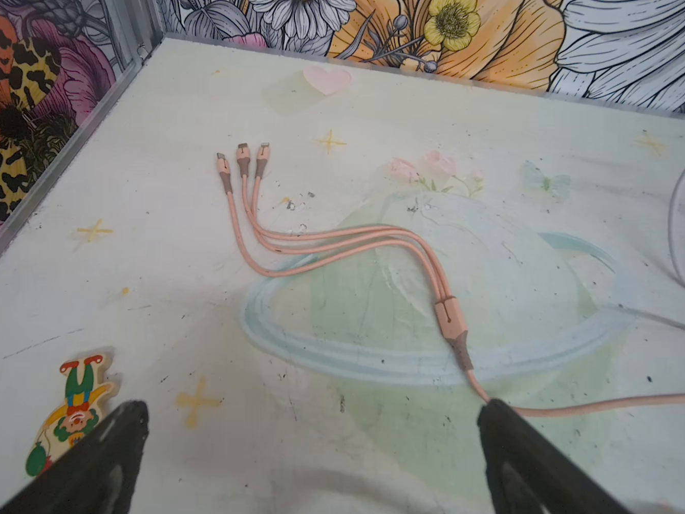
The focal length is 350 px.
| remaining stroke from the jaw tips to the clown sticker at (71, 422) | 5.2 cm. |
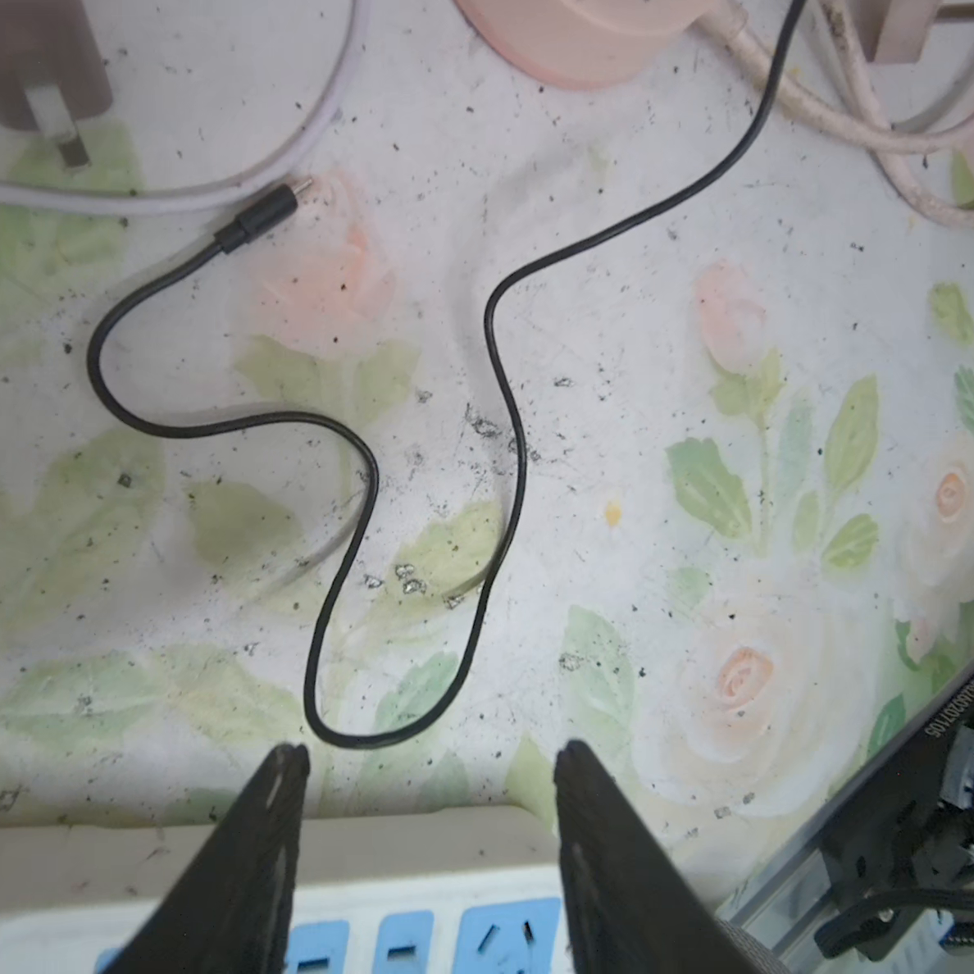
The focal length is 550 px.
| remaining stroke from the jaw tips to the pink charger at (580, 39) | 13.4 cm. |
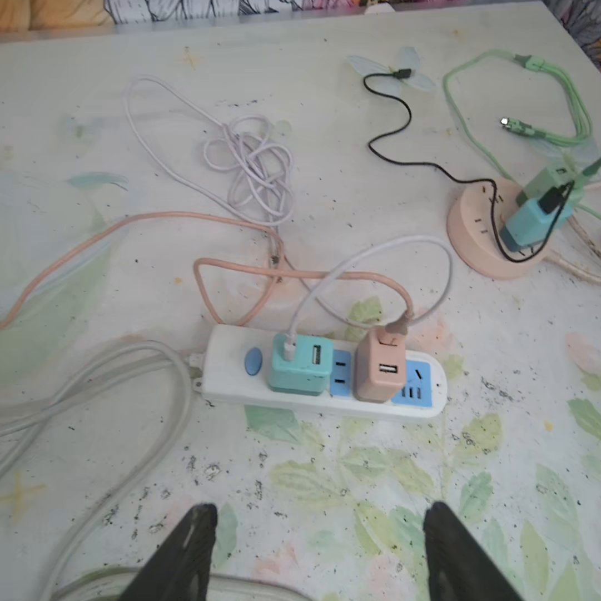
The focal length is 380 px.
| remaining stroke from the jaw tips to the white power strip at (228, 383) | 16.5 cm. |
